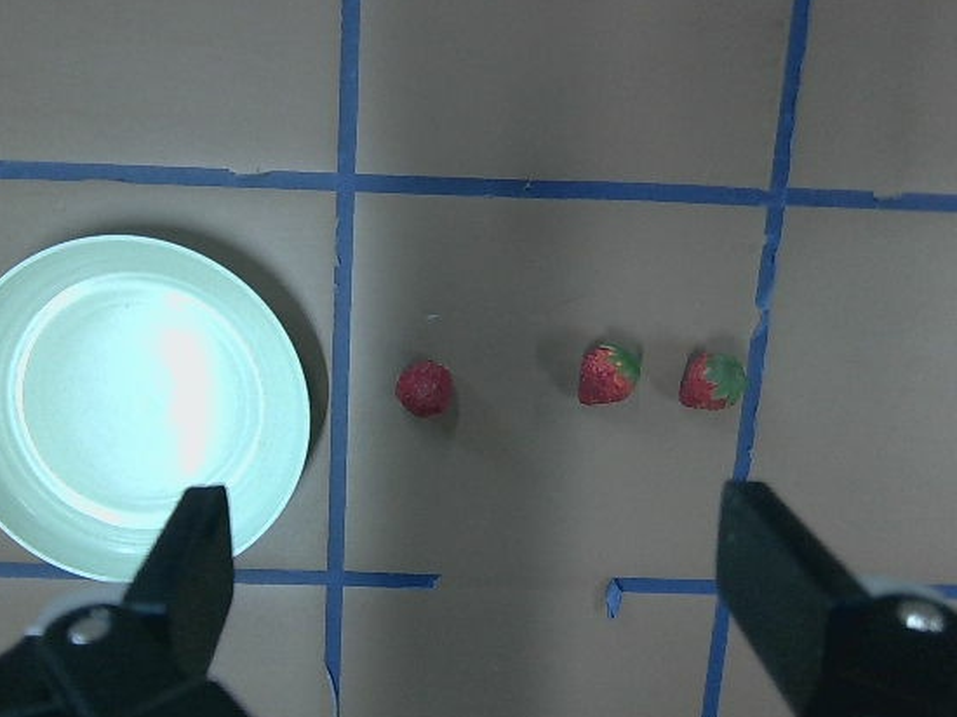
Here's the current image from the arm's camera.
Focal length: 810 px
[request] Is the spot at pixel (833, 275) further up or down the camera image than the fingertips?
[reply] up
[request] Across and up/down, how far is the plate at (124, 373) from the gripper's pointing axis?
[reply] 18.0 cm left, then 5.9 cm down
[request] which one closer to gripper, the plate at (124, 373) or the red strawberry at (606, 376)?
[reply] the red strawberry
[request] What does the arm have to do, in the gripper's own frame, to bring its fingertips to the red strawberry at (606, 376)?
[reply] 8.6 cm right, then 5.5 cm down, then 27.4 cm forward
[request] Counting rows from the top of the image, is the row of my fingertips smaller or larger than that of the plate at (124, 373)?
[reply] larger
